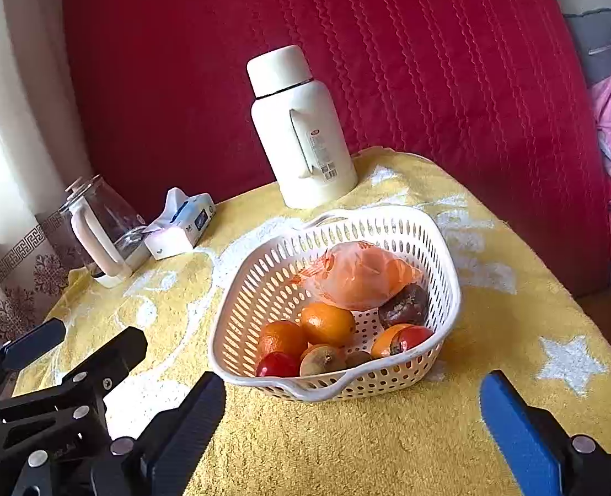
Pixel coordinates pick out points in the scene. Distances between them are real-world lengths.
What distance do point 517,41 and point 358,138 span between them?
62.0 cm

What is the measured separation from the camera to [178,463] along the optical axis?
0.239 ft

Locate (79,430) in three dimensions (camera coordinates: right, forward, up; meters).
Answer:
(-0.080, 0.084, -0.058)

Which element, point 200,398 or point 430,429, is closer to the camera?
point 200,398

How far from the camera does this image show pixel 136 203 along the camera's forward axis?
3.806ft

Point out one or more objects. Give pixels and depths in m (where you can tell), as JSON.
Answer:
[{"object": "tissue pack", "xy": [180, 224], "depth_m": 0.542}, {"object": "orange plastic bag", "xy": [362, 275], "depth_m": 0.230}, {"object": "white perforated basket", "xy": [430, 247], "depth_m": 0.244}, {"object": "glass kettle", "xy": [102, 231]}, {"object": "cream thermos", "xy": [301, 129], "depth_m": 0.456}, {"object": "dark purple fruit", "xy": [405, 305], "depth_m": 0.240}]

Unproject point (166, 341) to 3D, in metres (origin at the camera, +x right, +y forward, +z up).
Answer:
(-0.166, 0.365, -0.106)

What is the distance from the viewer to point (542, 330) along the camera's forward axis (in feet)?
0.669

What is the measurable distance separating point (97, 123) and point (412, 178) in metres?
1.188

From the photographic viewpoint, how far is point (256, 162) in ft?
3.412

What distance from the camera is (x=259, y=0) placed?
0.863 metres

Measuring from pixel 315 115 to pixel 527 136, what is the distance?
77.0cm

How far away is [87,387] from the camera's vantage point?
0.110 m

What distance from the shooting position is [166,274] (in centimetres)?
50.1

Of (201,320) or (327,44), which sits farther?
(327,44)

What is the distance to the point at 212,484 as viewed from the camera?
195mm

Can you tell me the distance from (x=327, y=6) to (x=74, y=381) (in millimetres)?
1095

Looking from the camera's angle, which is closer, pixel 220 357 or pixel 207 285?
pixel 220 357
